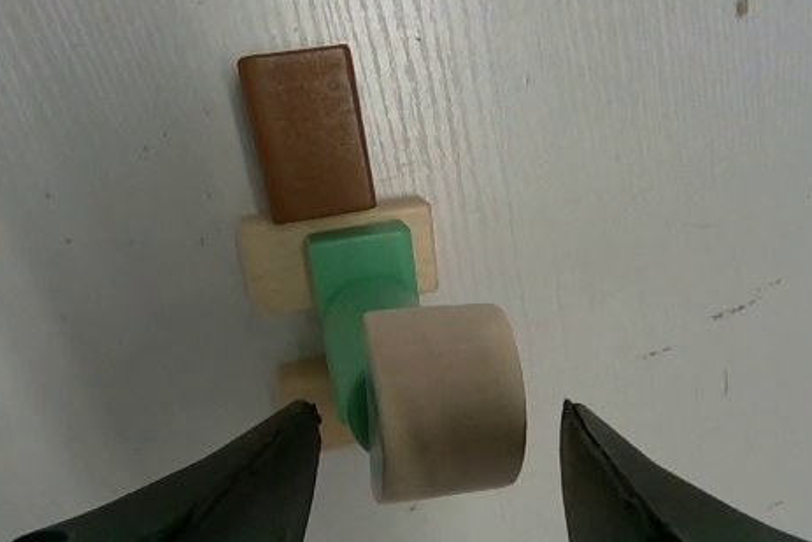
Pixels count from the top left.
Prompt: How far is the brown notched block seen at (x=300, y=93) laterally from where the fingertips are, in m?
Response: 0.039 m to the left

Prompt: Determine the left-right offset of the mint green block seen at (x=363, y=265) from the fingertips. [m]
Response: 0.024 m to the left

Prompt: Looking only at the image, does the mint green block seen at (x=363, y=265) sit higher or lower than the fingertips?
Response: higher

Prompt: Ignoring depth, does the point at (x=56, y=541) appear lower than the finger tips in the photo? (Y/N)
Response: Y

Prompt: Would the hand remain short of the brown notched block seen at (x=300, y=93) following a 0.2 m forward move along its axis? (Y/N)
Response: N

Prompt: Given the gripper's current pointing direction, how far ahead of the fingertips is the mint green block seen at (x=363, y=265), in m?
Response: about 0.063 m

